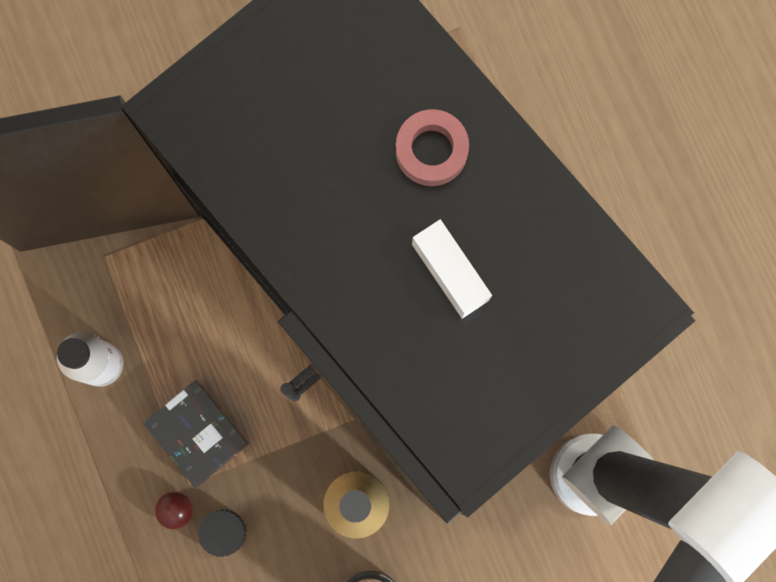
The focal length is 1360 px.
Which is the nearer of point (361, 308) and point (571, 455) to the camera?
point (361, 308)

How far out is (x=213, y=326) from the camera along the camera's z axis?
1.48m

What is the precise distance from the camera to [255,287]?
1483 millimetres

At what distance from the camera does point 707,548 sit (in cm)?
92.9

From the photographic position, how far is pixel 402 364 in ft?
3.38

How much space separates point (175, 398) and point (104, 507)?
0.80m

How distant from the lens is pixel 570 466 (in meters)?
1.43

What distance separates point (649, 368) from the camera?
86.66 inches

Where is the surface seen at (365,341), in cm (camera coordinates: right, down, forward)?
(-1.7, 3.8, 103.1)

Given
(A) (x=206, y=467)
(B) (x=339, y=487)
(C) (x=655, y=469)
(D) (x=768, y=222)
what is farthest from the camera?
(D) (x=768, y=222)

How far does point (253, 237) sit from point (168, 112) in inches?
4.68

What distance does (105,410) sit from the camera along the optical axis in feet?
4.81

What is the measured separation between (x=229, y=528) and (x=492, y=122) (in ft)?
1.92

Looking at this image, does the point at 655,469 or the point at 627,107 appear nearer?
the point at 655,469

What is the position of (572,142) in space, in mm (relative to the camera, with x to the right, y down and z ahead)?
(305, -246, 2249)

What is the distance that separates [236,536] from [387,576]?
16.4 centimetres

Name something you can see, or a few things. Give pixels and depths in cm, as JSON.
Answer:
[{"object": "bottle", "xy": [356, 505], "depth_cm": 128.0}]

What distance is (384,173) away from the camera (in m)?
1.05
